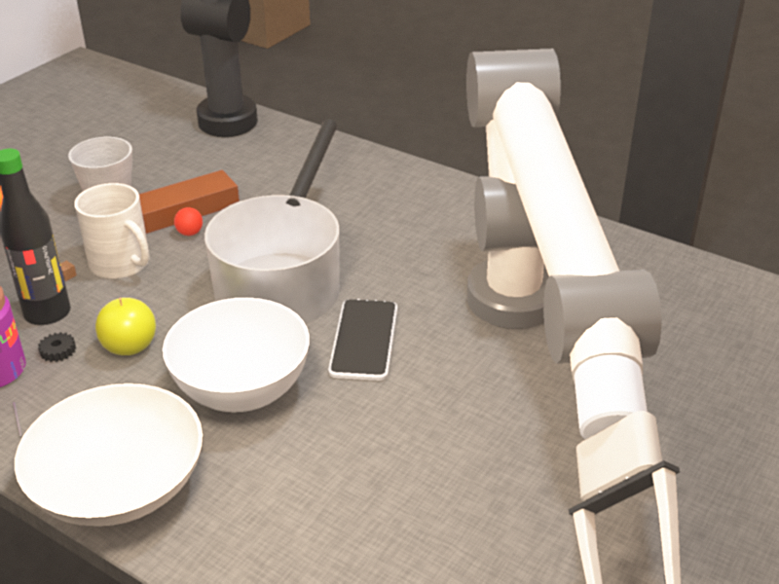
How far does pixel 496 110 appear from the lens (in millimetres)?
1236

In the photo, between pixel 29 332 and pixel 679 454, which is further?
pixel 29 332

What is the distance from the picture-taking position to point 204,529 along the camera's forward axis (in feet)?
3.464

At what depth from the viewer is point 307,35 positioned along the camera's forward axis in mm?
3698

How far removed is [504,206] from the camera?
48.09 inches

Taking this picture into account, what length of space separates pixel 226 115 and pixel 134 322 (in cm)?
56.2

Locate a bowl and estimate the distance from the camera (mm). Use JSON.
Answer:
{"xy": [109, 454], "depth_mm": 1134}

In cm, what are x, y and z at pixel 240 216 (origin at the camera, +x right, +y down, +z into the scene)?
(-19.9, -10.0, 138.0)

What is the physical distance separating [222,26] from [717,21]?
109.6 cm

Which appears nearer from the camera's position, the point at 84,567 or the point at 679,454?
the point at 679,454

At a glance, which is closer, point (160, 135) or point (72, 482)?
point (72, 482)

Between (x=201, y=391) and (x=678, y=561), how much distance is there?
529 mm

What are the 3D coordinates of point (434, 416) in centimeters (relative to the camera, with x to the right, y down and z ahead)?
(5.2, 14.2, 118.5)

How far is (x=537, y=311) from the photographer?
1.293 meters

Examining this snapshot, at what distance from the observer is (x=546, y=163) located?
115.4 centimetres

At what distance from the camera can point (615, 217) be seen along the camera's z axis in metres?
2.756

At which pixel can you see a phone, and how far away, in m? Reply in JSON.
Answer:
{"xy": [363, 340], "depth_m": 1.280}

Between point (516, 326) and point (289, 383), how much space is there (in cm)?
31.1

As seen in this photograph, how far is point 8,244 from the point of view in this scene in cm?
124.7
